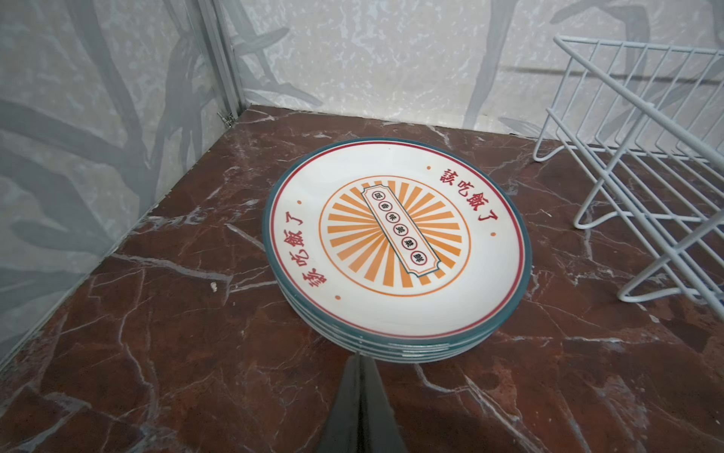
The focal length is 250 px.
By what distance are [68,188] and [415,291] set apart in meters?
0.328

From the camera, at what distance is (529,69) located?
356mm

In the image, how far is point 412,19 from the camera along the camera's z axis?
1.102 feet

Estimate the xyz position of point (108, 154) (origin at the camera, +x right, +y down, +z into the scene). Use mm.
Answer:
(-267, -70, 269)

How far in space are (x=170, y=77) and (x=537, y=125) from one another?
1.748ft

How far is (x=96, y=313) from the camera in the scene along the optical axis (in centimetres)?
18.1

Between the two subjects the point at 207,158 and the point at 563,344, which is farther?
the point at 207,158

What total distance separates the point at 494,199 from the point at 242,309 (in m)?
0.220

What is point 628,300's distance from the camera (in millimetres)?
203

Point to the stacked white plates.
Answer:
[395,251]

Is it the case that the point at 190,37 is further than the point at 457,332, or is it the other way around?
the point at 190,37

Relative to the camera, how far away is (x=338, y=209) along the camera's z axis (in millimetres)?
222

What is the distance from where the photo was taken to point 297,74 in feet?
1.315

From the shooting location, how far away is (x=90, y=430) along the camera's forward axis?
0.458 ft

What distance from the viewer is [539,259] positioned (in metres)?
0.229

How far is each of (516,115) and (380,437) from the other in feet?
1.517

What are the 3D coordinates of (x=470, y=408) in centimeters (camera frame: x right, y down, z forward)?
(6.6, 10.3, 15.4)

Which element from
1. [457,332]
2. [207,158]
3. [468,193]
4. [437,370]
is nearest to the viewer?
[457,332]
